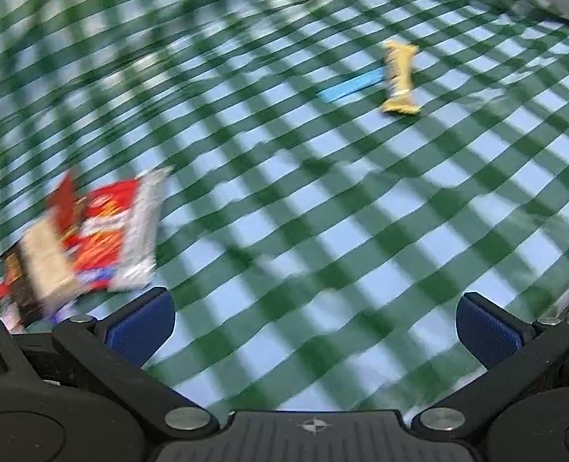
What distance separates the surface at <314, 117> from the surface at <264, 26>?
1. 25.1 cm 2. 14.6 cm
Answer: 1
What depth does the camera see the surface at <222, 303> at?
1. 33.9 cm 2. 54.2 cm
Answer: 1
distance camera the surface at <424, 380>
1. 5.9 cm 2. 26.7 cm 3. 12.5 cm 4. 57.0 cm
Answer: 2
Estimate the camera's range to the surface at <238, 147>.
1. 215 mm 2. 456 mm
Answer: 2
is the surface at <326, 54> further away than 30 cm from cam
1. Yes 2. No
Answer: 1
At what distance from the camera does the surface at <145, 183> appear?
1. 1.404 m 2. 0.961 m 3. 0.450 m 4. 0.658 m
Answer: 3
